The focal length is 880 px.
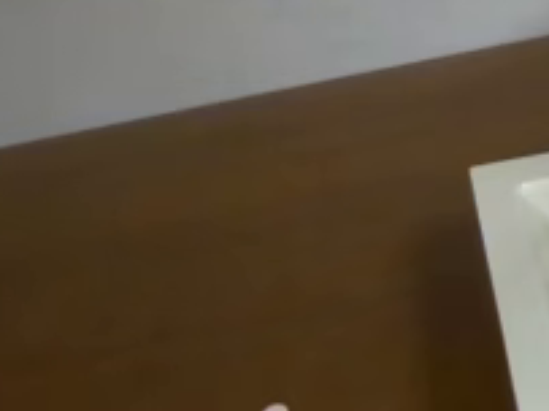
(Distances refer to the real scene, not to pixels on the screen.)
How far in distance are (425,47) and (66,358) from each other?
322 millimetres

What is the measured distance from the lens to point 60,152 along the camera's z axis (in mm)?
643

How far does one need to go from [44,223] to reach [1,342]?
4.37 inches

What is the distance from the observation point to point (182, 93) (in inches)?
25.46

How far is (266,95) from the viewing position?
2.074 ft

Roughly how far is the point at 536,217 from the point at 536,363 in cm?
10.4

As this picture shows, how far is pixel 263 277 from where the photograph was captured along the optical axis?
0.446m

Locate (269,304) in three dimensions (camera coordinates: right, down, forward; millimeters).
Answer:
(-1, 46, 425)

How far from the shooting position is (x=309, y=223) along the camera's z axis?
47.5cm

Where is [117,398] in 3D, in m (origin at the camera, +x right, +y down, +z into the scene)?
(-0.065, 0.083, 0.399)

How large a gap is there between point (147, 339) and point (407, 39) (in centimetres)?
29.3

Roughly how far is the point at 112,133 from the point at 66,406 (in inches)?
10.99

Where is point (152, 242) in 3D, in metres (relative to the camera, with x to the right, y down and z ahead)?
(-0.064, 0.020, 0.506)

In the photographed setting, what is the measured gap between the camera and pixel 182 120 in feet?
2.094

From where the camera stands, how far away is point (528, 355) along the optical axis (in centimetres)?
27.9

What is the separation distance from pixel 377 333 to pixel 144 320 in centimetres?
12.2

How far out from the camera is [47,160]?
2.103 ft

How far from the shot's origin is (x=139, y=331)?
43.7cm
